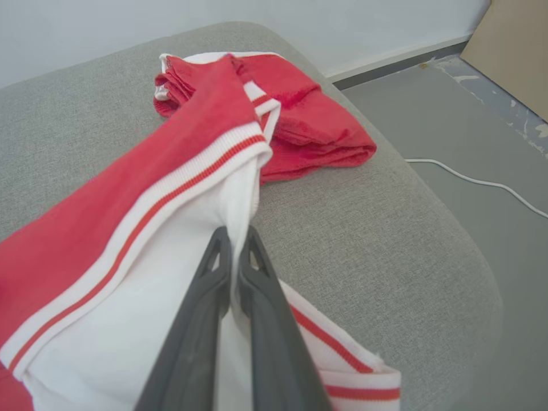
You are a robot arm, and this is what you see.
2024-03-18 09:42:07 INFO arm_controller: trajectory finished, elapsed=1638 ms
1. State how much farther from the camera the point at column 291, row 65 is than the point at column 352, row 283. Answer in m.
0.095
2. Compute the depth of the point at column 340, row 120 in camera coordinates. Answer in m.
0.255
3. Tell me the distance between the camera and the grey floor near column 507, row 143. Answer in m.
0.787
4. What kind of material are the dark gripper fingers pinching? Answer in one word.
Fabric
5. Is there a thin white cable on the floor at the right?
Yes, there is.
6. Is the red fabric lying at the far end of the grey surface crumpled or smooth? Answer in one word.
Crumpled
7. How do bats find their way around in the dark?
Many bats use echolocation, making sounds and listening for the echoes.
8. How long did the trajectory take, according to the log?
1638 ms
